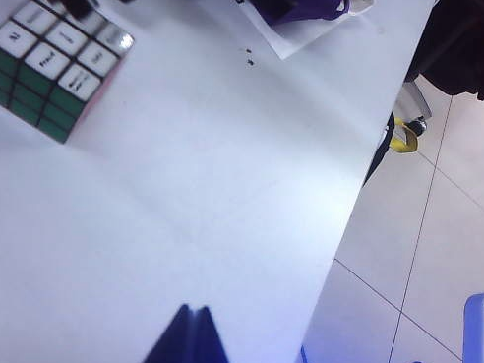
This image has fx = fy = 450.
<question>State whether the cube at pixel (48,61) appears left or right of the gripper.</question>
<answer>Should be left.</answer>
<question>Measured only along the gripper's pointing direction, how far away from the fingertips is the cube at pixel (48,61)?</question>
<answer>About 15.6 cm along the axis.</answer>
